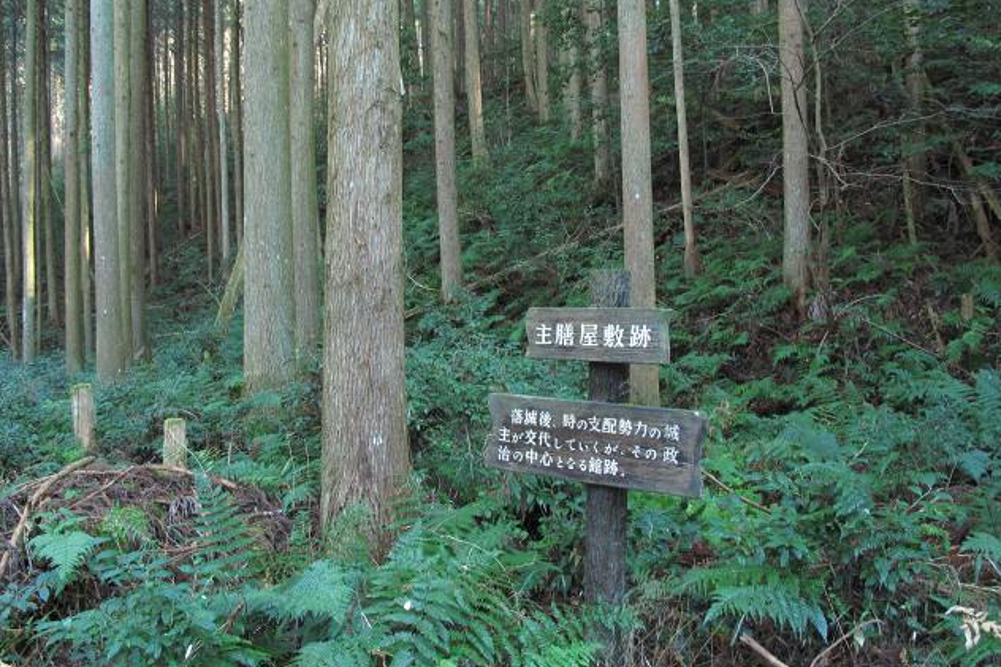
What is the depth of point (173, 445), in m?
5.977
